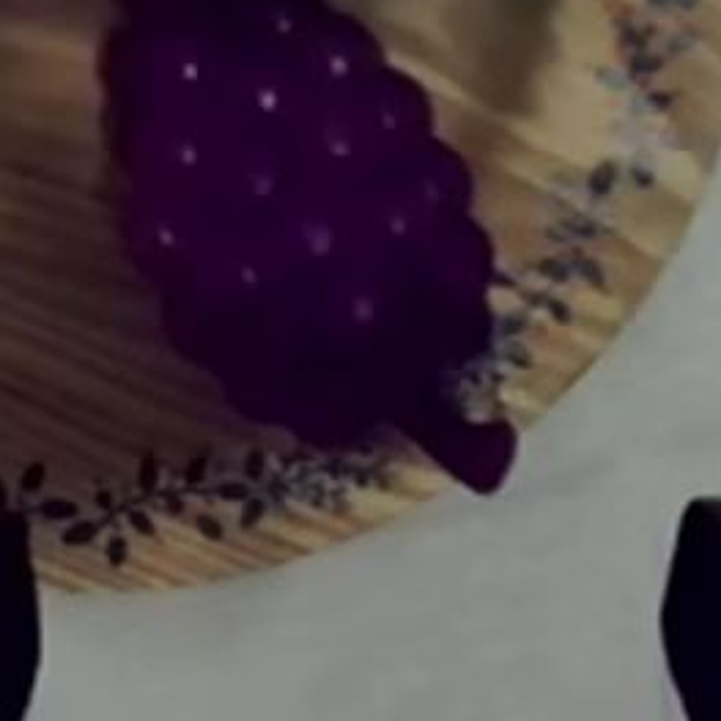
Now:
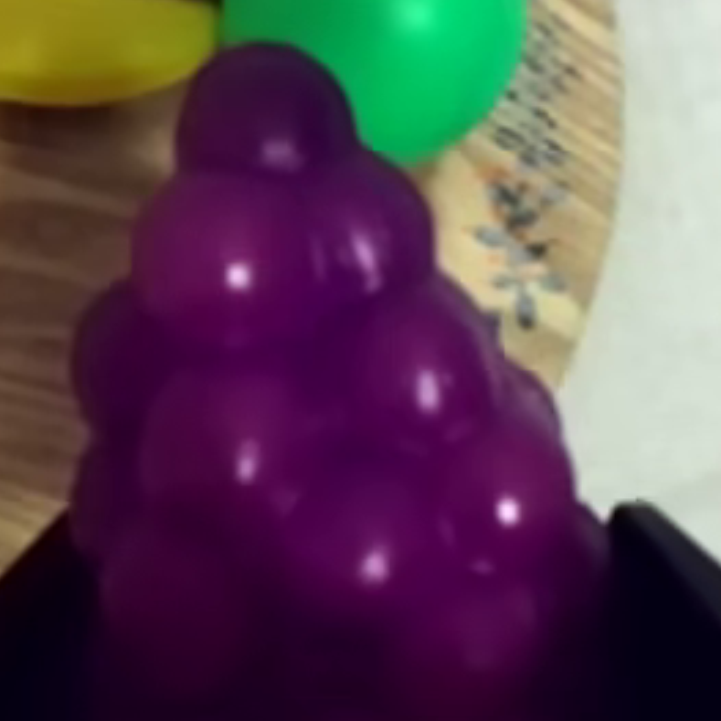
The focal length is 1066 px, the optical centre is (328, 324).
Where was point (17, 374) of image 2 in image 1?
[67, 181]
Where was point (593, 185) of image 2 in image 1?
out of view
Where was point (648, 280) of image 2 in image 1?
out of view
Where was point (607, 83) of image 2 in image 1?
out of view
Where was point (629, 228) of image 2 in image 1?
out of view
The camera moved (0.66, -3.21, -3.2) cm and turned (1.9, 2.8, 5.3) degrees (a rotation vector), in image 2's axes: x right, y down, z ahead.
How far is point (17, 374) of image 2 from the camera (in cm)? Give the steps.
Match in image 1: (67, 181)
Lens distortion: too large to triangulate
Depth ≈ 26.9 cm
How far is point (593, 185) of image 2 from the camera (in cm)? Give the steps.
Match in image 1: out of view, so can't triangulate
Depth ≈ 27.2 cm
